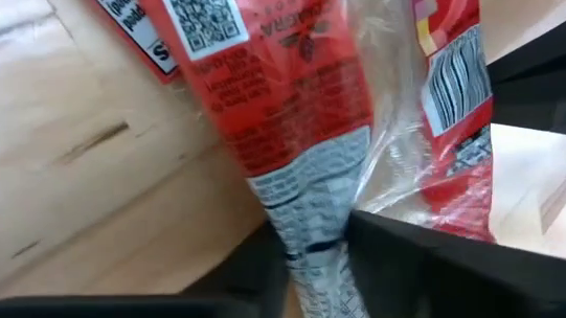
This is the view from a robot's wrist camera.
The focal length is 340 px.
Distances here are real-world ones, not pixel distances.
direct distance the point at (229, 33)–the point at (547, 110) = 11cm
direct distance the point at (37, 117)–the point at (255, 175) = 5cm
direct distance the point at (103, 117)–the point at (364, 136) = 7cm
